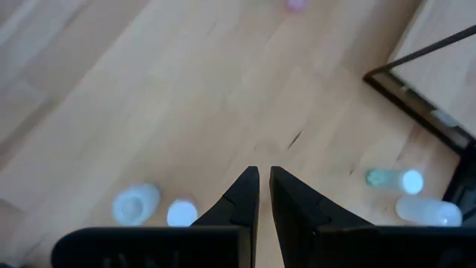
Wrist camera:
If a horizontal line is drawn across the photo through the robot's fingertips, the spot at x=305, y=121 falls above it.
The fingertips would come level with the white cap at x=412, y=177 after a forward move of 0.136 m.
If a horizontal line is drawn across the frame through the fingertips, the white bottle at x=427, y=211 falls below it.
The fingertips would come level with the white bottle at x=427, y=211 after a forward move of 0.139 m.
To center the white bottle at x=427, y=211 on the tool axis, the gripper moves 0.212 m right and 0.126 m down.
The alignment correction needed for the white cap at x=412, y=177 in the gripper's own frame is 0.179 m right and 0.077 m down.
